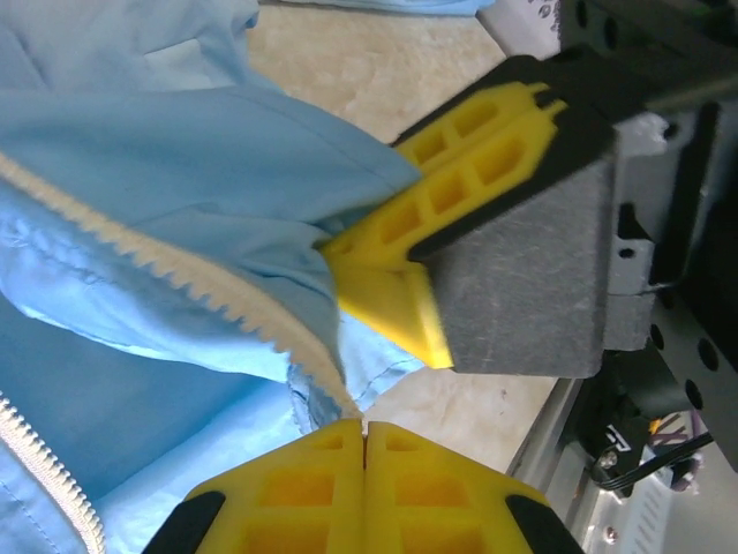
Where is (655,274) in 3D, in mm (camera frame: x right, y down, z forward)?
(61, -1, 93)

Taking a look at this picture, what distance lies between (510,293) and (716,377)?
0.043m

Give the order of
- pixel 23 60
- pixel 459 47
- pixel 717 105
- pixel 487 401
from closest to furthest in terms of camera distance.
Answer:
pixel 717 105
pixel 23 60
pixel 487 401
pixel 459 47

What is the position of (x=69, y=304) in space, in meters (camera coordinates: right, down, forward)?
(-0.071, 0.006, 0.109)

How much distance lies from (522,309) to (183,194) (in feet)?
0.243

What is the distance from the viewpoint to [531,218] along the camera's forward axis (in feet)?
0.247

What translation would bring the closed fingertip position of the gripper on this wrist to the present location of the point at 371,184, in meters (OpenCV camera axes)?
(0.001, -0.055, 0.005)

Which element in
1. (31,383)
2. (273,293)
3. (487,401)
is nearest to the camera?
(273,293)

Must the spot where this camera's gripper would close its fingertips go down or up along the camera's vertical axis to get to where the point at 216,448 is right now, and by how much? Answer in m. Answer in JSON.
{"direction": "down", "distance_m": 0.039}

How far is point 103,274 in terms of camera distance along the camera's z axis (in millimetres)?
101

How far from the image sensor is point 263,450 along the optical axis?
207 millimetres

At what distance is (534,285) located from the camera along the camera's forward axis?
85mm

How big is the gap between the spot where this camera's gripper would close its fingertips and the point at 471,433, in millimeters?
225

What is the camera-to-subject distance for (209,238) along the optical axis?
0.094 meters

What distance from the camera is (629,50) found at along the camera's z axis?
86 millimetres

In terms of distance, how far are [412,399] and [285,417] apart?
0.329 feet

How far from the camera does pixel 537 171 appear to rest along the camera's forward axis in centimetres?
7.5

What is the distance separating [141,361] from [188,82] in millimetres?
139

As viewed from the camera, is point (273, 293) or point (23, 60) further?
point (23, 60)

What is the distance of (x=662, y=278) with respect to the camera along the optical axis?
9.2cm

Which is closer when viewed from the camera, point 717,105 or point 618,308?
point 717,105

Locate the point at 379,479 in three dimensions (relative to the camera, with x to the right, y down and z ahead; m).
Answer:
(0.003, 0.030, 0.069)

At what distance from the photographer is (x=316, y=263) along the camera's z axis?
0.101 metres

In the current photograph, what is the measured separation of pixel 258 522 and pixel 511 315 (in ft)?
0.192

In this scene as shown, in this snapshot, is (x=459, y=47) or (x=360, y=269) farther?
(x=459, y=47)

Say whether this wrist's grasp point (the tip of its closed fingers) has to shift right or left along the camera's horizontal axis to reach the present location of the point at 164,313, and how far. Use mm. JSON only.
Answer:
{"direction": "left", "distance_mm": 46}
